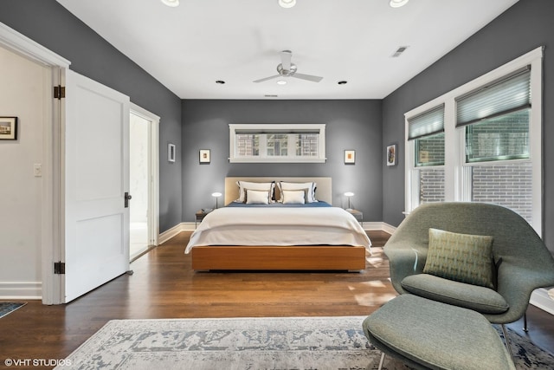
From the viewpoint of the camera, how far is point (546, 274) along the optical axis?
1522 mm

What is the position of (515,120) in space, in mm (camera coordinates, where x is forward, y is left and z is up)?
(2535, -2311, 621)

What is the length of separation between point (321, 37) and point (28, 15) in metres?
2.60

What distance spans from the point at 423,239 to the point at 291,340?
1257mm

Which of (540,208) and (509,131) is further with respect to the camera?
(509,131)

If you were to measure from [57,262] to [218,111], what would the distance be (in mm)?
3790

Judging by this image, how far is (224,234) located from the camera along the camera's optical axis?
120 inches

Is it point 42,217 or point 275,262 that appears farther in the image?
point 275,262

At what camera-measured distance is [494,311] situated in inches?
58.5

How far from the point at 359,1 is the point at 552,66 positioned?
5.37 feet

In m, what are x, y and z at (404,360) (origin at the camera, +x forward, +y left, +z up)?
(1.19, -0.58, -0.80)

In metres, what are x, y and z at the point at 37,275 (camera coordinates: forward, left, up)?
(2.38, 2.18, -0.82)

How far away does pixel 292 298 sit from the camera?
2.40 metres

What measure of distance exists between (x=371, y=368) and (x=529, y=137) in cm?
240

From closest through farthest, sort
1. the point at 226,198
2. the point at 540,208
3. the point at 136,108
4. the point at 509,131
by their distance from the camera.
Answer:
the point at 540,208 → the point at 509,131 → the point at 136,108 → the point at 226,198

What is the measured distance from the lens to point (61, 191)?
7.50 ft

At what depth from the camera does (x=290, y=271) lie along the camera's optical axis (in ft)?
10.1

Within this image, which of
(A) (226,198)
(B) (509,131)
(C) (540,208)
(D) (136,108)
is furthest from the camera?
(A) (226,198)

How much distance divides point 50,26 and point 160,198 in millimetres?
2675

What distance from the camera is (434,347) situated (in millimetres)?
1117

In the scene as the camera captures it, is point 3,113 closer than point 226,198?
Yes

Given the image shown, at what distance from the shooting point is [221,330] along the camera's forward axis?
1.90 m

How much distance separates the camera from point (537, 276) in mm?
1494
